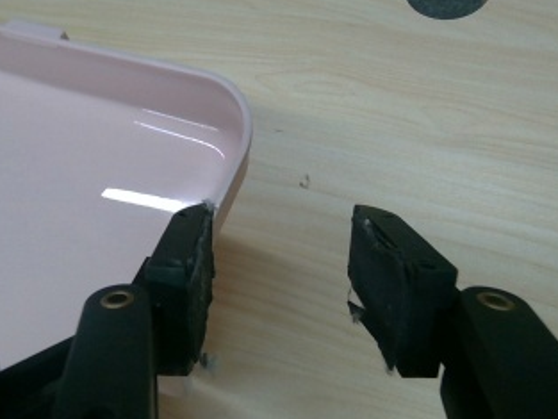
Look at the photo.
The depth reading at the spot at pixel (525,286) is 196 mm.
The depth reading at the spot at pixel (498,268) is 200 mm.
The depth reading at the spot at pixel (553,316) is 191 mm.
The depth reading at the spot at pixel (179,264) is 72 mm.
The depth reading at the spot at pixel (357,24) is 248 mm.
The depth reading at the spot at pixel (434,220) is 210 mm.
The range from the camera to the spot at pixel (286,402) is 195 mm.
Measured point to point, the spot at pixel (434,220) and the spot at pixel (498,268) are 37 mm apart.
